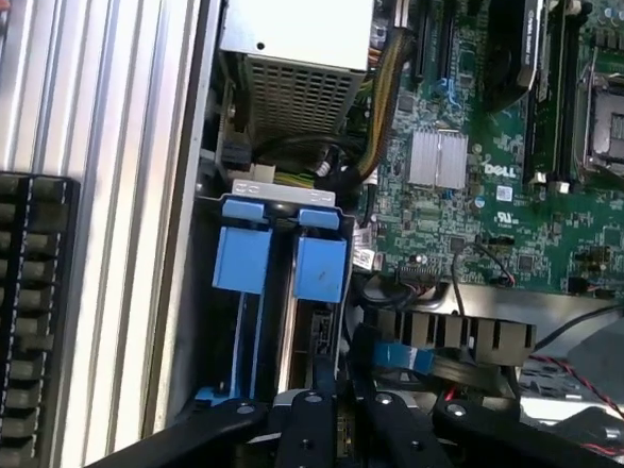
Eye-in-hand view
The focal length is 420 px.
So how far away from us is the point at (422,425) in this picture? [inches] Spell it out.

Four inches.

distance from camera to the point at (609,250)? [inches] Spell it out.

Thirteen inches.

Guess how far the point at (312,162) is from the lens. [inches] Spell it out.

Thirteen inches.

Check if the point at (146,5) is closer to camera than the point at (534,339).

No.

What's the 3D distance the point at (609,250) to the point at (146,5)? [inches] Spell it out.

Seventeen inches.

depth check: the point at (618,178) beyond the point at (348,64)?

Yes.

